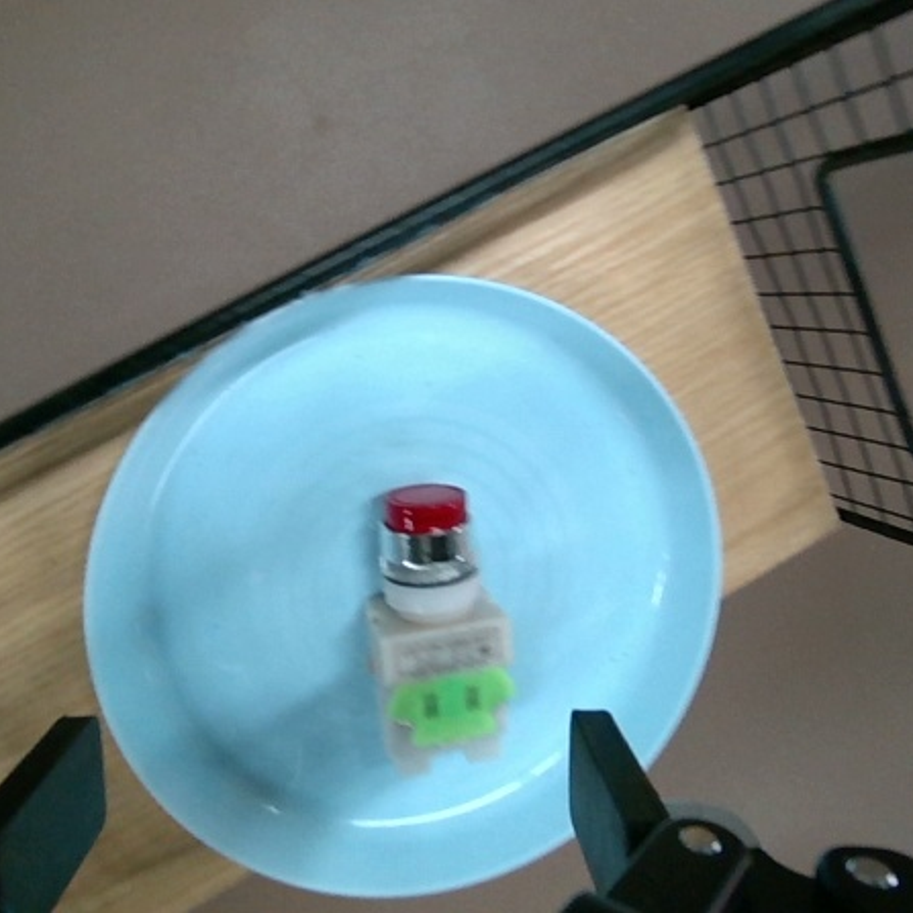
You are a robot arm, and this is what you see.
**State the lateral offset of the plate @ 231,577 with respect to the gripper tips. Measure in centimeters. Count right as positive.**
-3.6

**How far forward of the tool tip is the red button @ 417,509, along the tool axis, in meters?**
0.052

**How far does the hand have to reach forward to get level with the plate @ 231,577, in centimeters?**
6.8

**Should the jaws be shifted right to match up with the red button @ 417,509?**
Yes.

